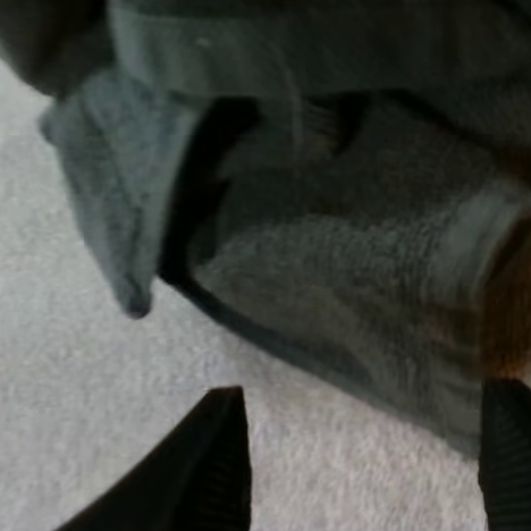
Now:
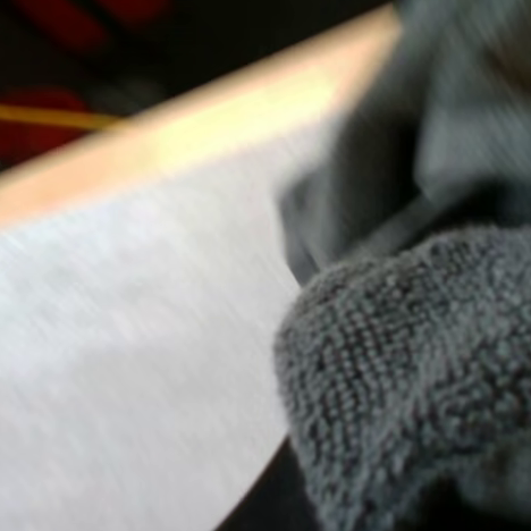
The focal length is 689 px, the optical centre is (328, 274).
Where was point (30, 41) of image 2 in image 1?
out of view
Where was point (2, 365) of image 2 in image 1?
out of view
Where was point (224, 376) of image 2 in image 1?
out of view
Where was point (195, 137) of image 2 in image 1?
out of view
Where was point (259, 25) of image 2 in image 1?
out of view
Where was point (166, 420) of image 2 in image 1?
out of view
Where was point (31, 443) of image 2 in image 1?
out of view
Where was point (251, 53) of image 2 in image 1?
out of view
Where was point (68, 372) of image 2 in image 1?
out of view
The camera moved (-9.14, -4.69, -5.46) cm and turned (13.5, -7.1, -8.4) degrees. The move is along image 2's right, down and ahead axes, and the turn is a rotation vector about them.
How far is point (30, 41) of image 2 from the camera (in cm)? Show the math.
In image 1: out of view, so can't triangulate
Depth ≈ 112.1 cm
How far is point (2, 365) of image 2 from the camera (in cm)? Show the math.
In image 1: out of view, so can't triangulate
Depth ≈ 59.5 cm
